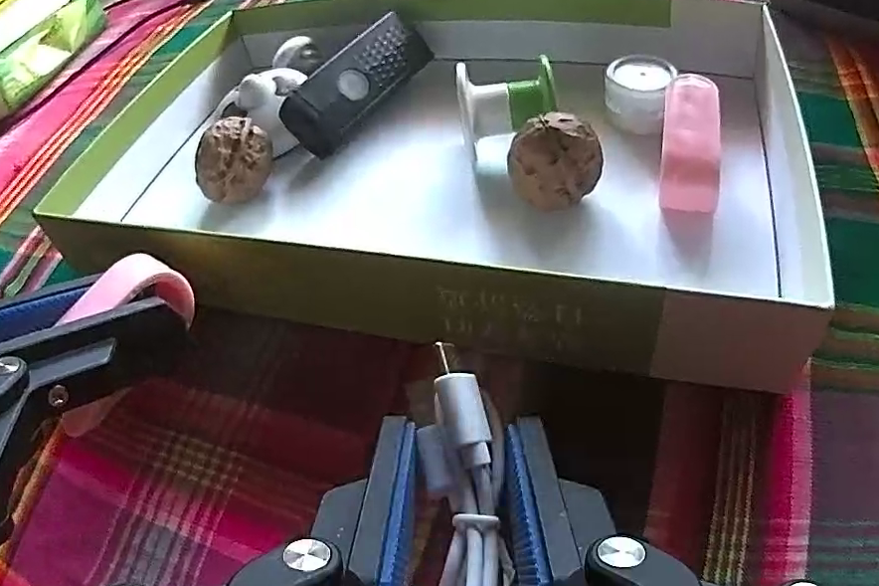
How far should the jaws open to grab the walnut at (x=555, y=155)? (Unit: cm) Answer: ~2.7 cm
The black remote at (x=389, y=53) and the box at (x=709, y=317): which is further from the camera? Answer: the black remote
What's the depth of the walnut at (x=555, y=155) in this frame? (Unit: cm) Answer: ~16.7 cm
